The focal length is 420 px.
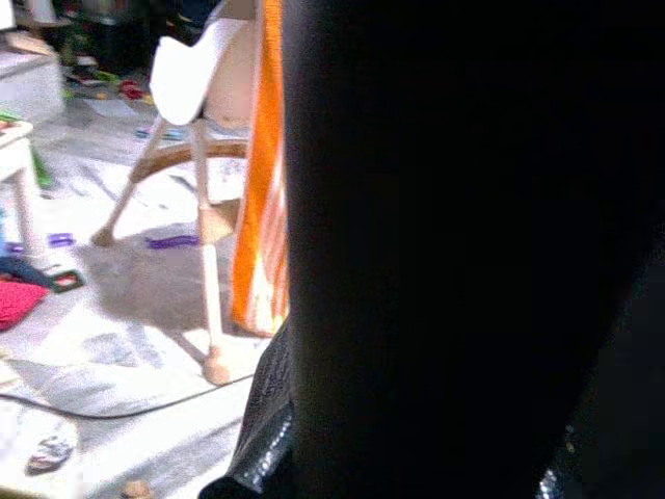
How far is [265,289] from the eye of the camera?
109.0 cm

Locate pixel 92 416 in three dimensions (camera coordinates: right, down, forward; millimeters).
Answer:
(-505, 367, 884)

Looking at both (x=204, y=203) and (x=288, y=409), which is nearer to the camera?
(x=288, y=409)

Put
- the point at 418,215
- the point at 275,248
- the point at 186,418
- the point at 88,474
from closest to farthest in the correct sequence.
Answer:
1. the point at 418,215
2. the point at 88,474
3. the point at 186,418
4. the point at 275,248

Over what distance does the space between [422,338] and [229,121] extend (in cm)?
99.4

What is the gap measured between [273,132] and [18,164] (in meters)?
0.633

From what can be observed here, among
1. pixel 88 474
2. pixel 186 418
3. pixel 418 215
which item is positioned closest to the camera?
pixel 418 215

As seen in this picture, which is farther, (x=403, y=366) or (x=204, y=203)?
(x=204, y=203)

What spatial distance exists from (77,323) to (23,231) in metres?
0.293

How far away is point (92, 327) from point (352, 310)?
1.194 metres

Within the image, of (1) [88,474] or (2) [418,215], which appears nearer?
(2) [418,215]

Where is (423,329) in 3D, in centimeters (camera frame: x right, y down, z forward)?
(1.3, 1.2, 6.0)

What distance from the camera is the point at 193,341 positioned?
43.16 inches

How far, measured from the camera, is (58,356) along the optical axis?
98.3cm

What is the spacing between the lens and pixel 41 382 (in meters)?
0.923

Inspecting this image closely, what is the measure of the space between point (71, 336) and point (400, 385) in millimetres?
1187

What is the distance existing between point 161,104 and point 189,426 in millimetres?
725

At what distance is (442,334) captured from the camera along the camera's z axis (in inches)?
2.37

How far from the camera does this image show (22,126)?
3.319 ft

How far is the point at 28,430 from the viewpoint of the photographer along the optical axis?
2.750 ft

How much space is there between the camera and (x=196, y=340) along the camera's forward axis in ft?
3.612

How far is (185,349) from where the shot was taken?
1069 millimetres

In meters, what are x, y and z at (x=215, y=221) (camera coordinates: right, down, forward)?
(-0.271, -0.047, 0.972)
